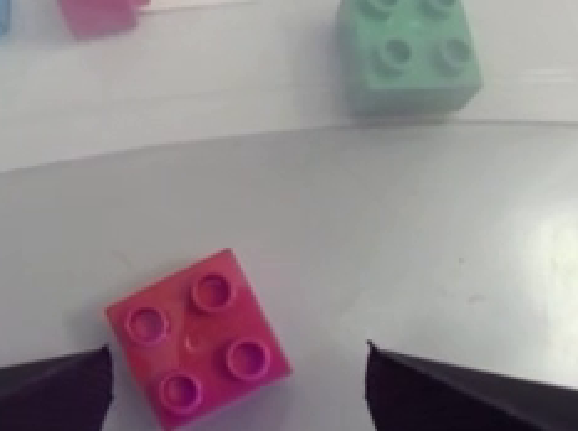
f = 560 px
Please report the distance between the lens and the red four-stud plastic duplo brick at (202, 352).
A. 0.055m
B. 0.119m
B
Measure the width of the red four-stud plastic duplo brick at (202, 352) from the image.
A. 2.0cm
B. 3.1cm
B
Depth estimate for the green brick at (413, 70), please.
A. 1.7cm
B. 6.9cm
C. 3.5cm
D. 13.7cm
D
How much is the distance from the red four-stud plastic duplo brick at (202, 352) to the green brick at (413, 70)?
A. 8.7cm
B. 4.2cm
A
